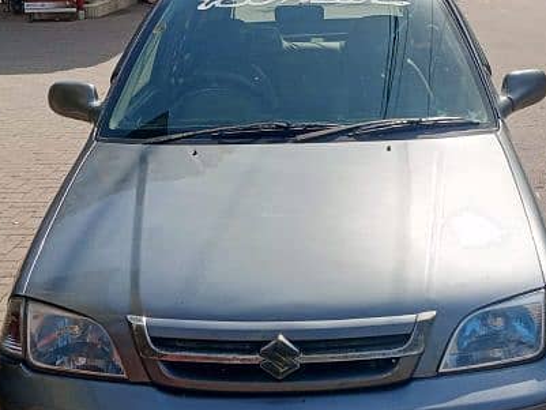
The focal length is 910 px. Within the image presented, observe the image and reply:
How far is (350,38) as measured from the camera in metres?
4.07

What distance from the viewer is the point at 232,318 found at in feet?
8.27

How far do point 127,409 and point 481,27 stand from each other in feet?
46.4

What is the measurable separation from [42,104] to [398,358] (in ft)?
28.2

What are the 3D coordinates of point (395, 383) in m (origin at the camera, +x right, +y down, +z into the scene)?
(0.34, 0.49, 2.47)

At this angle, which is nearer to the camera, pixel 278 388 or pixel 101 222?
pixel 278 388

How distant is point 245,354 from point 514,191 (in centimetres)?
118

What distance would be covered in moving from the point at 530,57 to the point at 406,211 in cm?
996

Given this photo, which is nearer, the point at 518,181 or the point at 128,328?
the point at 128,328

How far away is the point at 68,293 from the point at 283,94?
1.48 meters

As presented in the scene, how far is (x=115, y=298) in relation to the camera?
8.74ft

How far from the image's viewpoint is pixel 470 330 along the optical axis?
2543 millimetres

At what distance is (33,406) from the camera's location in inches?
103

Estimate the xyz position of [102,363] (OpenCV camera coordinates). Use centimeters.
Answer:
(-48, 45, 261)

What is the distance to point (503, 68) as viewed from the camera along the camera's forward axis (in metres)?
11.2

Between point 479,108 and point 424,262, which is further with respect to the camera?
point 479,108

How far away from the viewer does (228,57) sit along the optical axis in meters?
4.05

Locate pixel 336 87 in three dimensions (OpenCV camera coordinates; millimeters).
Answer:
(271, -493, 3834)

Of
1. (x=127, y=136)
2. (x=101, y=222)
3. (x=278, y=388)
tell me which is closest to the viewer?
(x=278, y=388)

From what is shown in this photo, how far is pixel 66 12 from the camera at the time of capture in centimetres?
1880

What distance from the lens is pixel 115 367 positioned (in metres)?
2.59

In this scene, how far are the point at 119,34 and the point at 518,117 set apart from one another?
956 cm

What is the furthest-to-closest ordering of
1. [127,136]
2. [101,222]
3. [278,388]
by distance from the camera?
[127,136] → [101,222] → [278,388]
